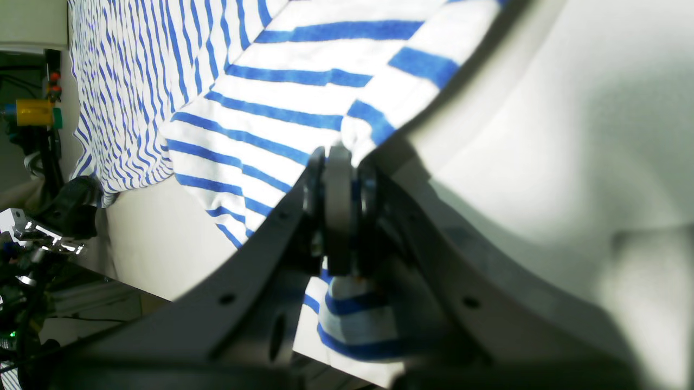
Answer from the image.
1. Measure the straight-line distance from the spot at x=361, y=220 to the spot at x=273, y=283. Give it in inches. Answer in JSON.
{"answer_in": 1.4}
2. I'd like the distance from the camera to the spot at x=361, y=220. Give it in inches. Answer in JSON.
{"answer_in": 3.6}
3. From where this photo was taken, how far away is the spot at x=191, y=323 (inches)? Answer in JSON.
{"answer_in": 2.1}
